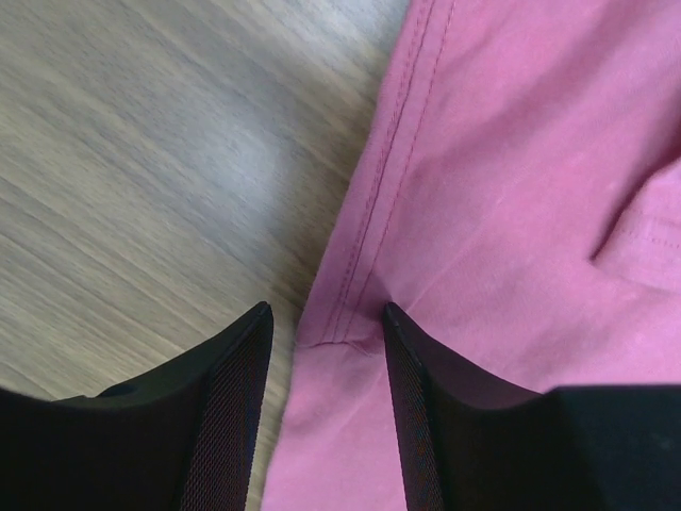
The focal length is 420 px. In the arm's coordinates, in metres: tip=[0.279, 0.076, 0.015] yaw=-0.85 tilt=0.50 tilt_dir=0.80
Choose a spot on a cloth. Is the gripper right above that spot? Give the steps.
Cloth: pixel (512, 210)
Going straight down, the gripper lands at: (325, 311)
Offset right in the image: about 0.062 m
Offset up in the image: about 0.037 m
Image right, in the arm's axes = (cos(yaw), sin(yaw)) = (cos(-0.85), sin(-0.85)) = (0.660, -0.751)
Image up, in the arm's axes = (-sin(yaw), cos(yaw)) = (0.751, 0.660)
Move = offset right * image right + offset up * image up = 0.062 * (0.660, -0.751) + 0.037 * (0.751, 0.660) = (0.069, -0.022) m
New position = tip + move = (0.279, 0.076) + (0.069, -0.022) = (0.348, 0.054) m
Distance to move = sqrt(0.069^2 + (-0.022)^2) = 0.072 m
Lined up (within 0.02 m)? 0.072 >= 0.02, so no
